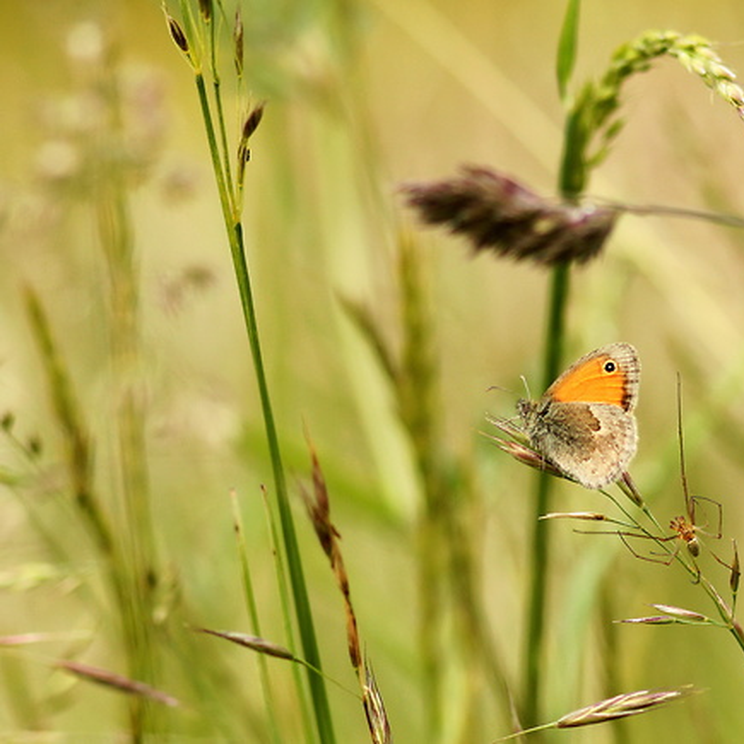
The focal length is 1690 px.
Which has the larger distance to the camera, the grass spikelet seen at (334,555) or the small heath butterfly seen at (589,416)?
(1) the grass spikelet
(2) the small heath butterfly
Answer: (2) the small heath butterfly
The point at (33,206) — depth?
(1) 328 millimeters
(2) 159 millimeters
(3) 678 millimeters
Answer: (1) 328 millimeters
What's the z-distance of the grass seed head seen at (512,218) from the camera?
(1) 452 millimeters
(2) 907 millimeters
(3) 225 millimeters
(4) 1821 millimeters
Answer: (3) 225 millimeters
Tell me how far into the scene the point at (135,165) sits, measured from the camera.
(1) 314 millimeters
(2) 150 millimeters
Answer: (1) 314 millimeters
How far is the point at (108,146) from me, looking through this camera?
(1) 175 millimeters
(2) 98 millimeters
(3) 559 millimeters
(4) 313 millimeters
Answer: (4) 313 millimeters
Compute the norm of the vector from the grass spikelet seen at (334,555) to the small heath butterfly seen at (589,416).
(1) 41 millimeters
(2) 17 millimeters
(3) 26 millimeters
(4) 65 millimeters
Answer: (4) 65 millimeters
